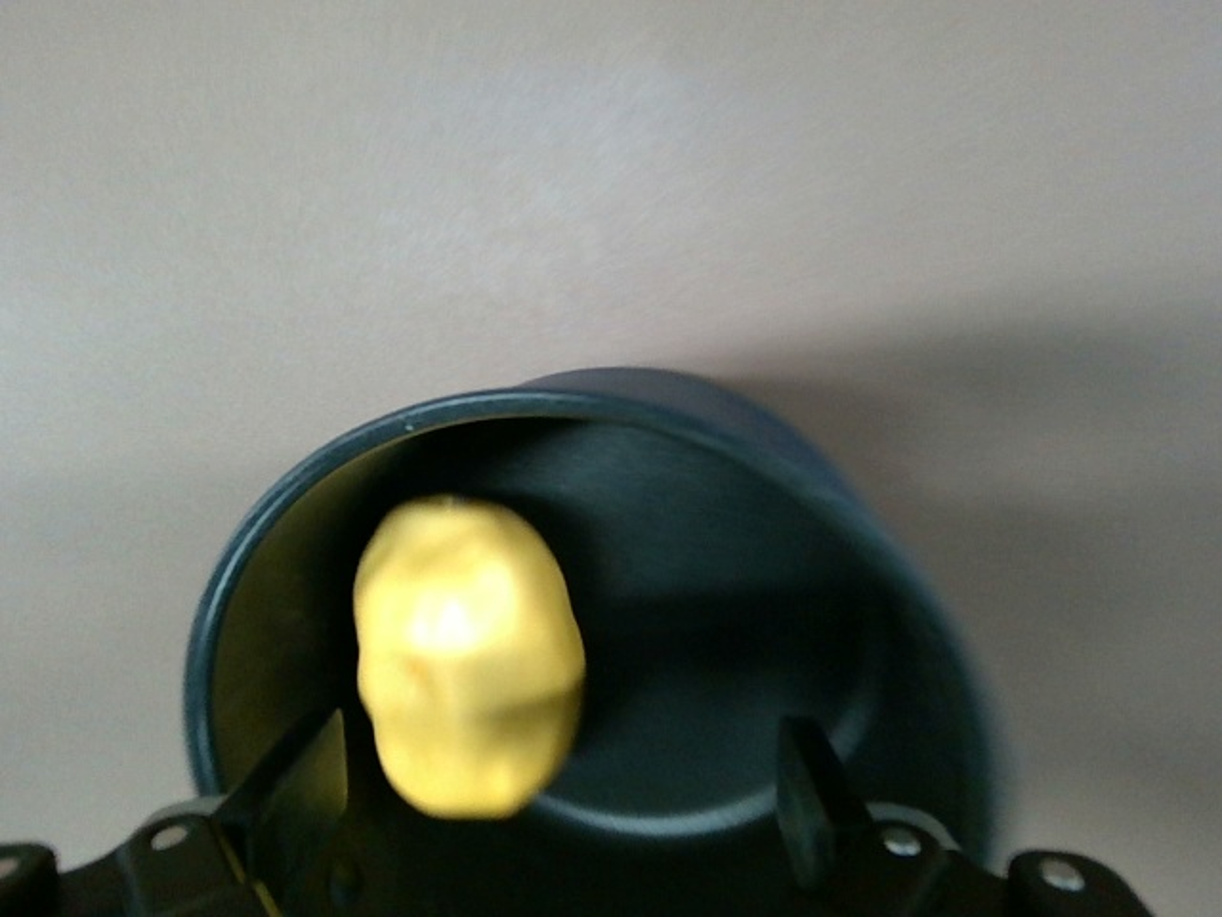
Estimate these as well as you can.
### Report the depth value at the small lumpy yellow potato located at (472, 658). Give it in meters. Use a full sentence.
Seen from the camera, the small lumpy yellow potato located at (472, 658) lies at a depth of 0.173 meters.

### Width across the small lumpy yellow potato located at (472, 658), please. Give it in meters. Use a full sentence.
The small lumpy yellow potato located at (472, 658) measures 0.055 meters across.

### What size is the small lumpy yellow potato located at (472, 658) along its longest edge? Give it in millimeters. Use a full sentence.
The longest side of the small lumpy yellow potato located at (472, 658) is approximately 78 millimeters.

